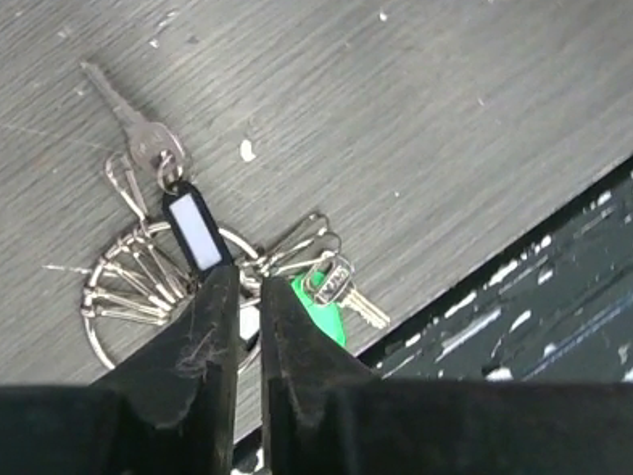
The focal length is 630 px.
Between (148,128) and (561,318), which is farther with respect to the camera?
(561,318)

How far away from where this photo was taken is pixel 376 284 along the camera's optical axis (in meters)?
0.303

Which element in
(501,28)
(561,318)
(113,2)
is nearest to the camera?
(113,2)

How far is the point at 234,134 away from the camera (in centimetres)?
25.9

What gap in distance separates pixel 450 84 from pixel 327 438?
10.13 inches

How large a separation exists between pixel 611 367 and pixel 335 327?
163 millimetres

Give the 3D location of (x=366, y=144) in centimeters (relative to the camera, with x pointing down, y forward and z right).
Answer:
(-4.1, 27.8, 2.1)

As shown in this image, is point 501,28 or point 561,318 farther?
point 561,318

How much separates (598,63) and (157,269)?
8.75 inches

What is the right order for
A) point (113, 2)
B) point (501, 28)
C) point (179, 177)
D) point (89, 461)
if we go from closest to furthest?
point (89, 461) → point (113, 2) → point (179, 177) → point (501, 28)

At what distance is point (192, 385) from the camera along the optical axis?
8.0 centimetres

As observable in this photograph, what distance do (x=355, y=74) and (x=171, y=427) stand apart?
0.227 m

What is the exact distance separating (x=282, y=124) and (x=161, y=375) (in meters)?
0.193

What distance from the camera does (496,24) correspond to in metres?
0.278

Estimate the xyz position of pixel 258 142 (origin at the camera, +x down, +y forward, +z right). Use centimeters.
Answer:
(-4.0, 26.4, -2.5)

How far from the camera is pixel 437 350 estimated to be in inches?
12.82

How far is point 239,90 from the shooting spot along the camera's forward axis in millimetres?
254

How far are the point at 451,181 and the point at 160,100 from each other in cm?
13.7

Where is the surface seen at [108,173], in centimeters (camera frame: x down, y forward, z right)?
(-2.6, 24.6, -8.3)

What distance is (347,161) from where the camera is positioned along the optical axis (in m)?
0.278

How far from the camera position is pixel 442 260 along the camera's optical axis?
30.9cm

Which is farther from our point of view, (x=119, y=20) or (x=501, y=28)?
(x=501, y=28)

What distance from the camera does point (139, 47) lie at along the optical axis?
23.7cm
